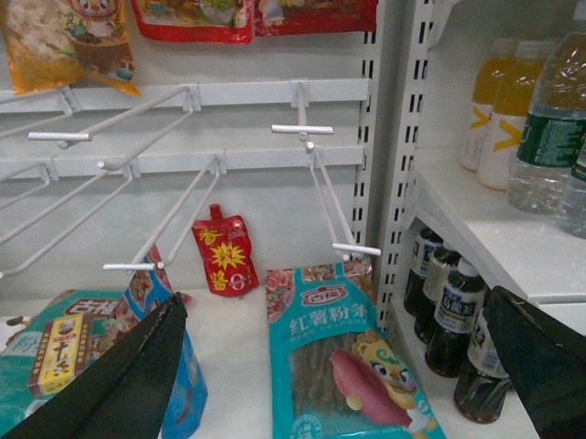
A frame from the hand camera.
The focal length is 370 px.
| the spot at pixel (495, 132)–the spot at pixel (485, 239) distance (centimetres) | 17 |
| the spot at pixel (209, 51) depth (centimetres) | 50 |
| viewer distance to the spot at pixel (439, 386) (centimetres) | 57 |
